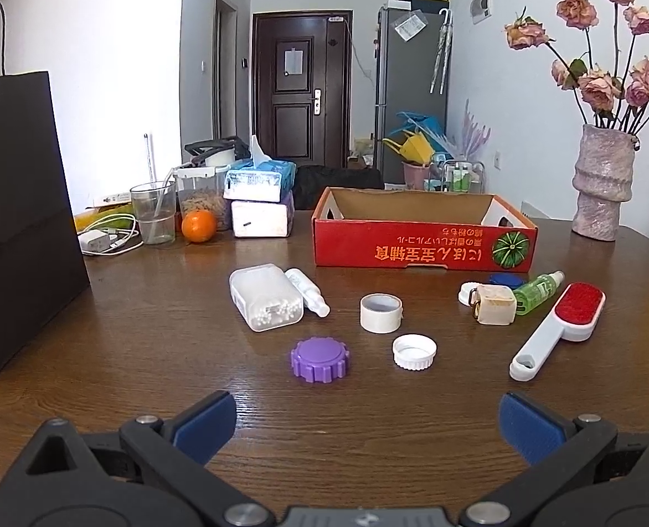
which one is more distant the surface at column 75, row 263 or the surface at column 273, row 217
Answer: surface at column 273, row 217
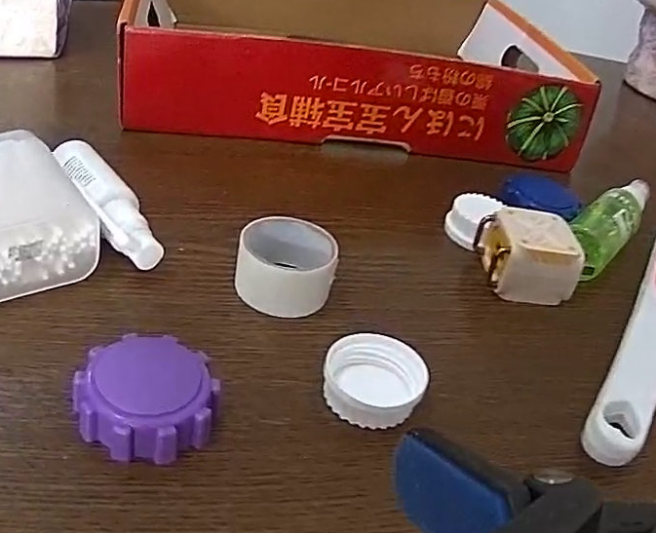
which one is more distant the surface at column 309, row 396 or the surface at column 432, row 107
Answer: surface at column 432, row 107
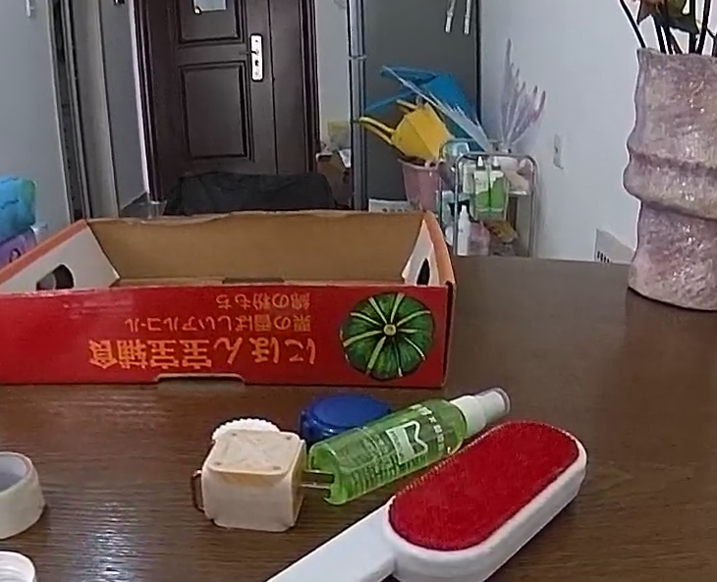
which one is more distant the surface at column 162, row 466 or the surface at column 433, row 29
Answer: surface at column 433, row 29
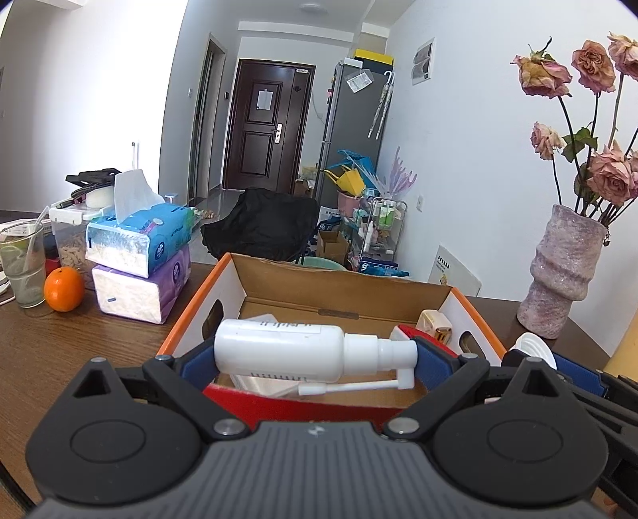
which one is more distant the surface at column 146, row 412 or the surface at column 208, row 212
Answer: surface at column 208, row 212
